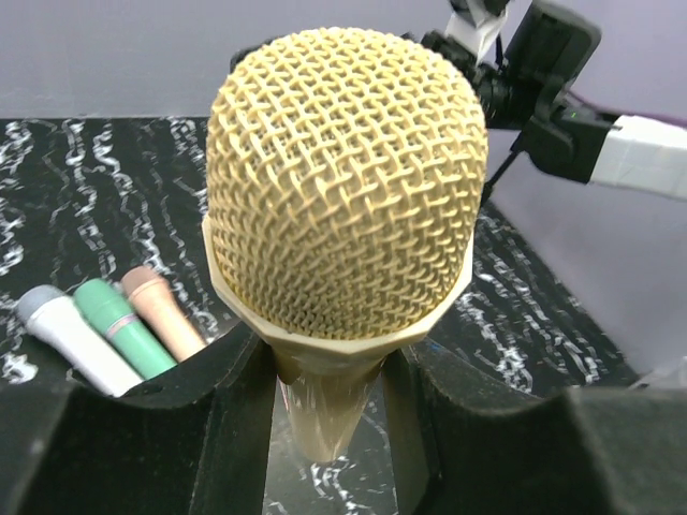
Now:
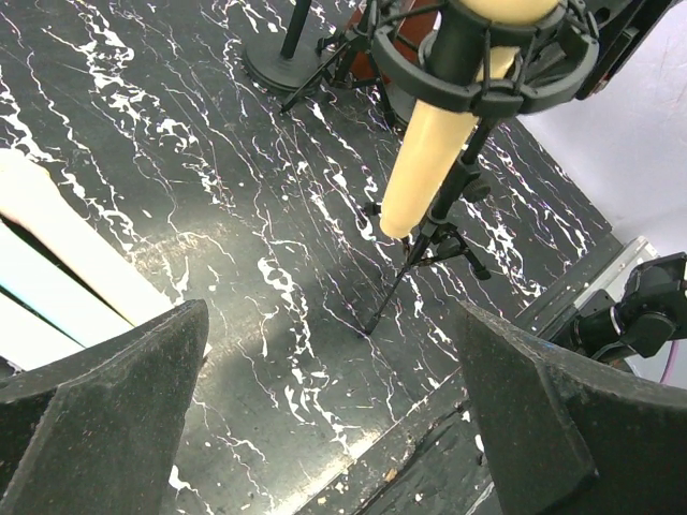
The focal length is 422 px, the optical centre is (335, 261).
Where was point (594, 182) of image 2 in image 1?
[607, 314]
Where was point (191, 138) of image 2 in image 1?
hidden
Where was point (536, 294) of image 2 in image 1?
hidden
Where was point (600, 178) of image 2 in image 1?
[613, 311]
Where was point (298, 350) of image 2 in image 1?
hidden
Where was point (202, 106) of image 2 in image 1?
hidden
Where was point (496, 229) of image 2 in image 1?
[507, 350]
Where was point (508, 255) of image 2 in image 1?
[517, 375]
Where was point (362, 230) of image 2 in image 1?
hidden
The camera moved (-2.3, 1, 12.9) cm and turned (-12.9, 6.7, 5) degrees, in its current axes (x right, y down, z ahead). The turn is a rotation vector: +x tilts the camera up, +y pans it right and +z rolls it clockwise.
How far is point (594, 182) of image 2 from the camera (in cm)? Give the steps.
In image 1: (607, 314)
Lens distortion: small
Corrected for the turn = (607, 314) rotated by (12.9, -6.7, -5) degrees = (542, 198)
Shift in x = 542 - 594 = -52 px
Pixels from centre = 542 - 335 = 207 px
Depth = (focal length * move right - pixels from centre * move ahead) / shift = (422 * (-2.3) - 207 * 12.9) / (-52) = (-970.6 - 2670.3) / (-52) = -3640.9 / (-52) = 70.0 cm
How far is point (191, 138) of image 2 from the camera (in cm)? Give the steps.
In image 1: hidden, so can't triangulate
Estimated depth ~ 45.5 cm
